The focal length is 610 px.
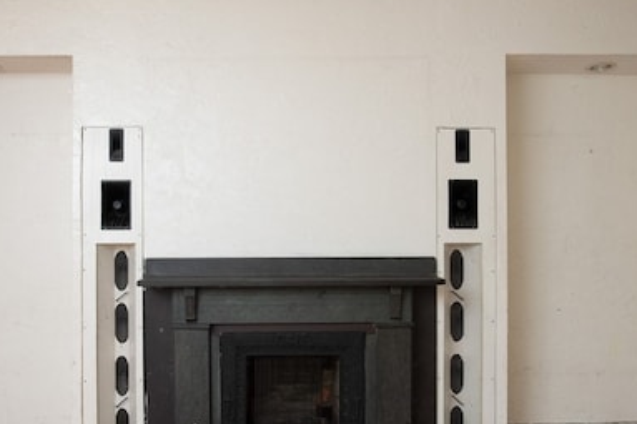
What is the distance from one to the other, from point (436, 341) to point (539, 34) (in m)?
1.69

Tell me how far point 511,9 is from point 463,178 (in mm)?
916

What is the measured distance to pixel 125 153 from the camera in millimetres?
3151

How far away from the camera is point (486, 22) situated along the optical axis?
131 inches

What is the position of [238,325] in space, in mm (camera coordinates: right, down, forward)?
(-414, 586, 3111)

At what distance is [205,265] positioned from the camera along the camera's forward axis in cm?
310

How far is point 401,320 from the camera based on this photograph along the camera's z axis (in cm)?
315

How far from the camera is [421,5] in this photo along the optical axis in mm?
3300

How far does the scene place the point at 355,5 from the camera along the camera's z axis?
327 cm

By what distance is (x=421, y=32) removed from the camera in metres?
3.30

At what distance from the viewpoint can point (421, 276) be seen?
10.2 ft

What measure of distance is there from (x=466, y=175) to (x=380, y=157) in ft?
1.52

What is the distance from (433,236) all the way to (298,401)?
1.12 metres

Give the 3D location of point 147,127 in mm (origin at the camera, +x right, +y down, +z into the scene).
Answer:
(-889, -435, 3172)

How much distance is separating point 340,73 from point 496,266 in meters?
1.30

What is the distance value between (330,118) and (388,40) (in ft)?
1.65

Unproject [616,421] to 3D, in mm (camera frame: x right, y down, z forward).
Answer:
(1733, 1227, 3585)

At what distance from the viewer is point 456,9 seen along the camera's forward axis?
10.9 ft
